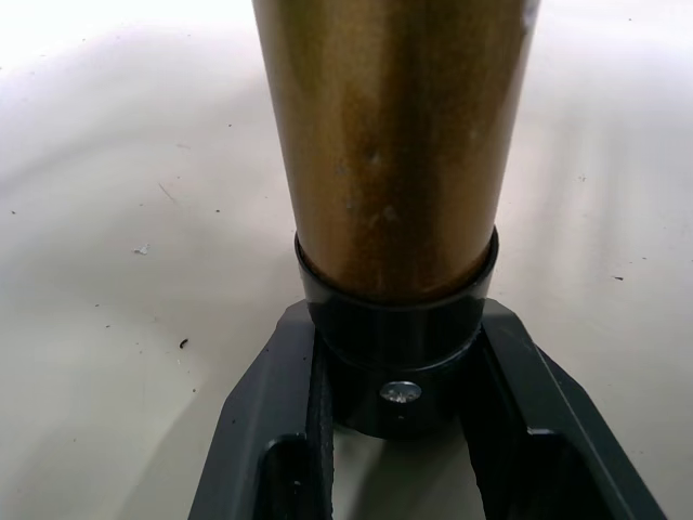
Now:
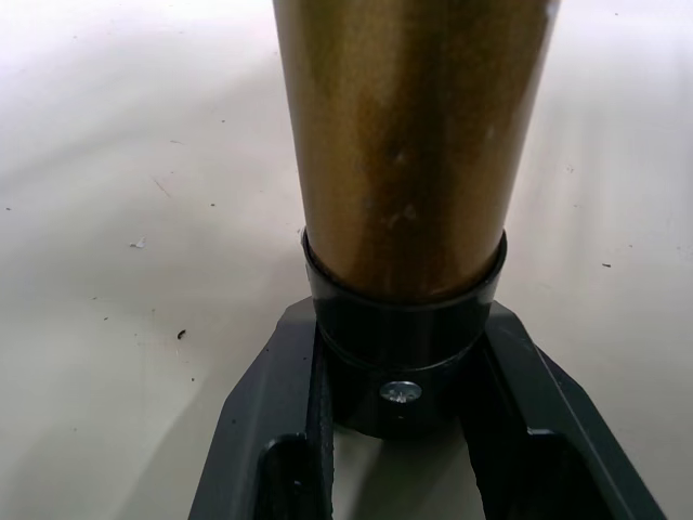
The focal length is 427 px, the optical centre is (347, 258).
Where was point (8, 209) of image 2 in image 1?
[11, 212]
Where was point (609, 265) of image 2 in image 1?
[621, 278]
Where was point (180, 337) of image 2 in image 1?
[182, 346]
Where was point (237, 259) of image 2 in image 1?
[241, 266]
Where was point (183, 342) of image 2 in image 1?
[185, 351]
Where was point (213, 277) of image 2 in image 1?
[217, 285]
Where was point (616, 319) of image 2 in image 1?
[630, 333]
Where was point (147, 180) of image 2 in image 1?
[152, 184]
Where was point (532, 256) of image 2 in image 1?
[542, 267]
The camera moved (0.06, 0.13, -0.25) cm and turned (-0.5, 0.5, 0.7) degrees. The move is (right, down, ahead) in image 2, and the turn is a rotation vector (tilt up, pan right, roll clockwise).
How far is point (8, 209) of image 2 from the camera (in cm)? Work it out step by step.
Match in image 1: (11, 212)
Lens distortion: small
With the camera's turn undone = (11, 212) rotated by (0.5, -0.5, -0.7) degrees = (4, 212)
Disparity in x = 4 - 8 = -4 px, too small to triangulate
Estimated depth ≈ 13.2 cm
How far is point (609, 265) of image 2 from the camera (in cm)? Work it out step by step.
Match in image 1: (621, 278)
Lens distortion: small
With the camera's turn undone = (621, 278) rotated by (0.5, -0.5, -0.7) degrees = (616, 271)
Disparity in x = 616 - 609 = 7 px, too small to triangulate
Estimated depth ≈ 11.8 cm
